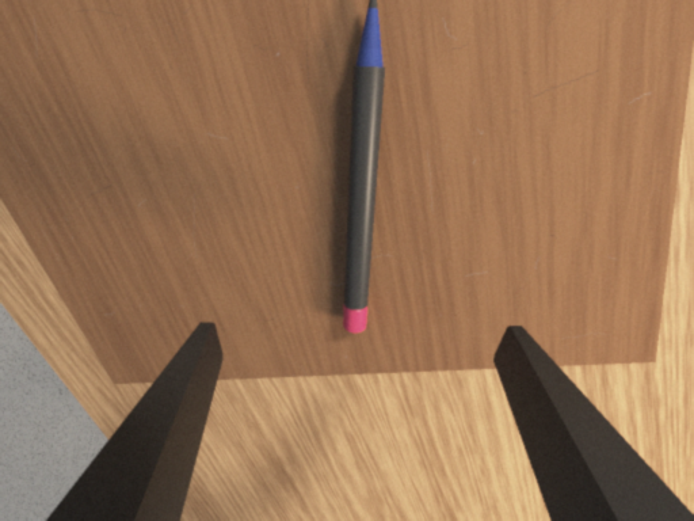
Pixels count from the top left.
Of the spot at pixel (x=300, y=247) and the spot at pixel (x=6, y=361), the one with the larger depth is the spot at pixel (x=6, y=361).
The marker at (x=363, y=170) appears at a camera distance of 15.4 cm.
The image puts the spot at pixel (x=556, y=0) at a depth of 12.8 cm.
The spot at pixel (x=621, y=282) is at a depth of 16.5 cm.
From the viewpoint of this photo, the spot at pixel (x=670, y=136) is 13.8 cm away.
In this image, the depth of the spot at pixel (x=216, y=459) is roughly 28.8 cm.
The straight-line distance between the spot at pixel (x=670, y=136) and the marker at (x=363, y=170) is 11.6 cm.
